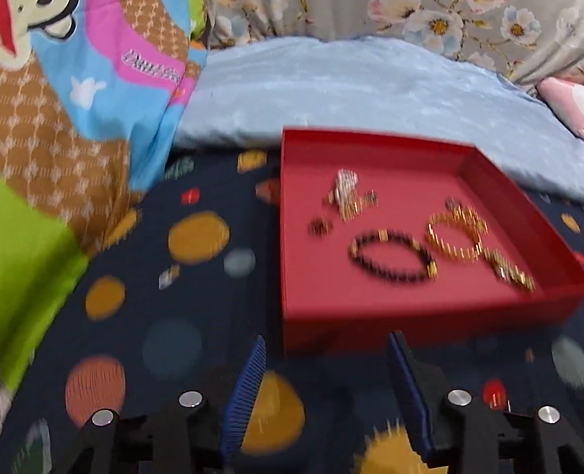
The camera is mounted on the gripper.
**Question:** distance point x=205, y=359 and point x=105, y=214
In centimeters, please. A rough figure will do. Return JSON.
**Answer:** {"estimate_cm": 19}

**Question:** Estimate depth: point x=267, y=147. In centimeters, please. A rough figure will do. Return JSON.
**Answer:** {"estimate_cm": 37}

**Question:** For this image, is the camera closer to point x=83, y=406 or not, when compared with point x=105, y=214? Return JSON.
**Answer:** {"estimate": true}

